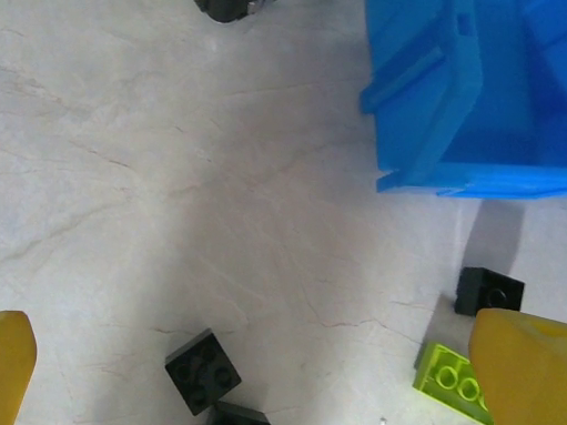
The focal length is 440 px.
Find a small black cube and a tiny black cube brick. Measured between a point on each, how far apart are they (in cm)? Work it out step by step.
Small black cube: at (228, 418), depth ≈ 23.1 cm
Tiny black cube brick: at (203, 374), depth ≈ 23.8 cm
Gap across the image ≈ 2.5 cm
Depth gap = 23.8 - 23.1 = 0.7 cm
Straight-line distance = √(gap across the image² + depth gap²) = √(2.5² + 0.7²) = 2.6 cm
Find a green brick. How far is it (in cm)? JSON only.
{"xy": [445, 378], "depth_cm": 26.7}
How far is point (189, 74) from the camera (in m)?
0.290
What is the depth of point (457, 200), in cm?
30.4
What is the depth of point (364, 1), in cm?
32.3
